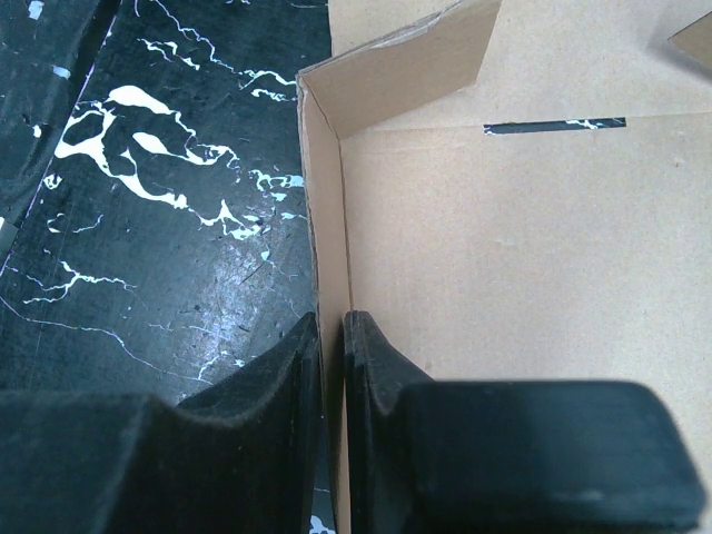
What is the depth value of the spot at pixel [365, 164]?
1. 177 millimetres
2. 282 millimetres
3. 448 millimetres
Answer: 1
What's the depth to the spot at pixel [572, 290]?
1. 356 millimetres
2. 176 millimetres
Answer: 2
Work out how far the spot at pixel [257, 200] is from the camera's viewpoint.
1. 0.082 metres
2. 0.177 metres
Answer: 2
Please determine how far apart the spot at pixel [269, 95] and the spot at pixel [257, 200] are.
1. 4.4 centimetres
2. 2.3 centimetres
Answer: 1
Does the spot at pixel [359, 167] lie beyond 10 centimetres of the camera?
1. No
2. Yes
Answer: 2
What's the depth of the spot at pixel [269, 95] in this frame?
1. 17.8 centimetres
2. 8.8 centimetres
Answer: 1
